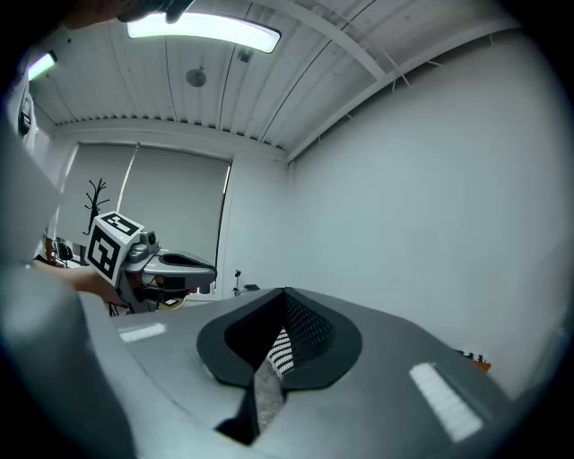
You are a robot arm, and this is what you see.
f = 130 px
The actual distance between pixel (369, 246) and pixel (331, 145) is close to 1.40m.
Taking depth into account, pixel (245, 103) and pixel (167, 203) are 1.94m apart.
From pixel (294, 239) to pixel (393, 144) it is 1.73m.
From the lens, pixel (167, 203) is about 1.78m away.
